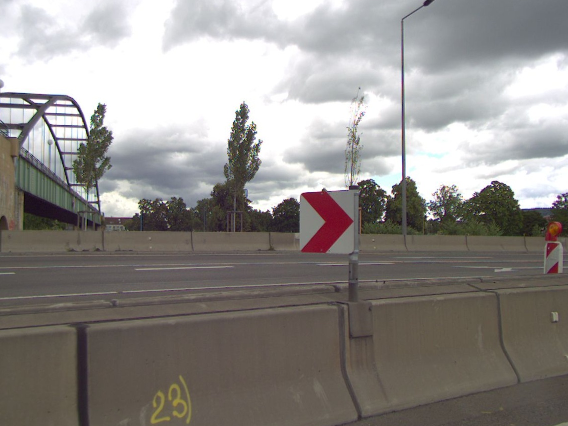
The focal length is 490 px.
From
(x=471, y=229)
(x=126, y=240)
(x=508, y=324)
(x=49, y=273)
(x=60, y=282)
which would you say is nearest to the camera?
(x=508, y=324)

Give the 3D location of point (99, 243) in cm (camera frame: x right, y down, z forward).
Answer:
(-680, 107, 1724)

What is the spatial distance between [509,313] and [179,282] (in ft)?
21.3

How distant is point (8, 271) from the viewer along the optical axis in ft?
35.0

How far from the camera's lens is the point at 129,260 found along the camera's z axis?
14.1 meters

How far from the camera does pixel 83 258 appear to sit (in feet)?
46.1

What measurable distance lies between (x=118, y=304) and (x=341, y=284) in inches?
203

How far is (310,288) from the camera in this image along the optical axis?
978 centimetres

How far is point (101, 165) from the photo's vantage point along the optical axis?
20475mm

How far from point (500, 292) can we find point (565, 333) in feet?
3.62

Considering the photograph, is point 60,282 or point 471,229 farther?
point 471,229

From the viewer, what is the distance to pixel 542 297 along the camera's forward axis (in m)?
5.54

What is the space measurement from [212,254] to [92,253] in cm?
419

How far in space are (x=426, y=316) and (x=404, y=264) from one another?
444 inches

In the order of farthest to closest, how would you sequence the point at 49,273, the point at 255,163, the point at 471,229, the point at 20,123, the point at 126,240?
1. the point at 20,123
2. the point at 471,229
3. the point at 255,163
4. the point at 126,240
5. the point at 49,273

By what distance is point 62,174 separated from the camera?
47.5 metres

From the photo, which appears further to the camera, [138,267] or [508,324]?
[138,267]

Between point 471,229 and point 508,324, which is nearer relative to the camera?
point 508,324

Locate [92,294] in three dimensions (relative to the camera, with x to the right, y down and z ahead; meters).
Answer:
(-3.33, 1.37, 8.11)

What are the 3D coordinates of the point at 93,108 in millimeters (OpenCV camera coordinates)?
(-8562, -4536, 20999)

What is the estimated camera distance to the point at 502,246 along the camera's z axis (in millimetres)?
25774

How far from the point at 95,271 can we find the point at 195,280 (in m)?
2.72

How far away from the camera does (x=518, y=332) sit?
17.5ft
